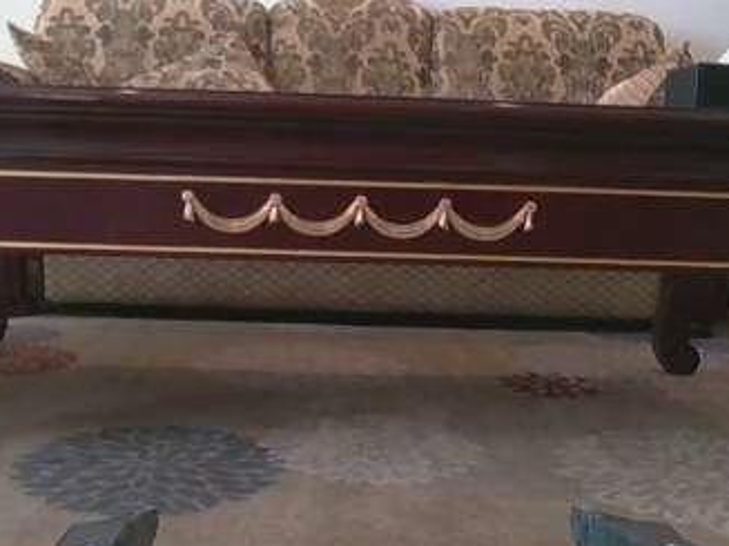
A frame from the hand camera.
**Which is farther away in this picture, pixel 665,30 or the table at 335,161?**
Pixel 665,30.

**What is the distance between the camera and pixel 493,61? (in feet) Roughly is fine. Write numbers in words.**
Nine feet.

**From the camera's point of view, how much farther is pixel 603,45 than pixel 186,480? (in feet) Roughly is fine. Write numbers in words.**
Six feet.

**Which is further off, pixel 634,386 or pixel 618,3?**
Pixel 618,3.

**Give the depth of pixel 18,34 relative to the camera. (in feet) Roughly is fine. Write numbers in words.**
Eight feet.

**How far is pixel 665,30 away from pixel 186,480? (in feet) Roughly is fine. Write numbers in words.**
Nine feet.

